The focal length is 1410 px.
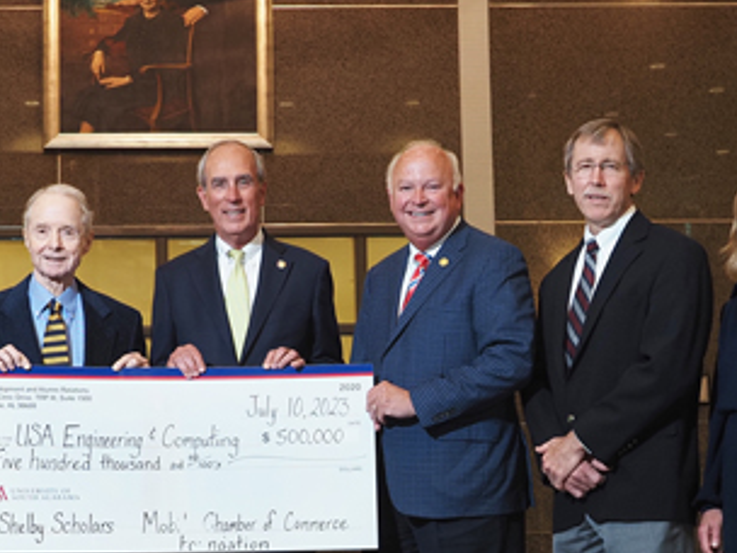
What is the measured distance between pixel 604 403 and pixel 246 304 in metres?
1.02

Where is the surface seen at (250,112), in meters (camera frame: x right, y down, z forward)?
(-0.63, -0.88, 7.56)

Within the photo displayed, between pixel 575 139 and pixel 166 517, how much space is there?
1.51 meters

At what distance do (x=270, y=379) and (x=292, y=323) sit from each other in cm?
26

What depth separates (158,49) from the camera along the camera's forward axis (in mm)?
7494

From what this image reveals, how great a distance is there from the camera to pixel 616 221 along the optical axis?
3.95 m

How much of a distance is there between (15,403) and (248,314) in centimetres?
73

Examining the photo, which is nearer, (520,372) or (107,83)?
(520,372)

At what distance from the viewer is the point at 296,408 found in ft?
12.4

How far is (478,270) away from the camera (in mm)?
3874

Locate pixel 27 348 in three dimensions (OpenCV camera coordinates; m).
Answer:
(-0.94, 0.20, 3.82)

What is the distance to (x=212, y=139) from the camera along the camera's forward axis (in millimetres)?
7480

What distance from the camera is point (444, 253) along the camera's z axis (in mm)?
3921

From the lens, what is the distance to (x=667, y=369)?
373 cm

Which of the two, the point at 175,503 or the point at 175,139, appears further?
the point at 175,139

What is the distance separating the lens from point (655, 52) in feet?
26.0

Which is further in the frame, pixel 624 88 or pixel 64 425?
pixel 624 88

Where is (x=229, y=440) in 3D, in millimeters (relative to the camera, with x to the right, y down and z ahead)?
(-373, 440, 3780)

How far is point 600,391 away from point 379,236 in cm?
394

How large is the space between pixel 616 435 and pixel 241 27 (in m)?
4.45

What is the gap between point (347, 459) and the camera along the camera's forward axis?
378 cm
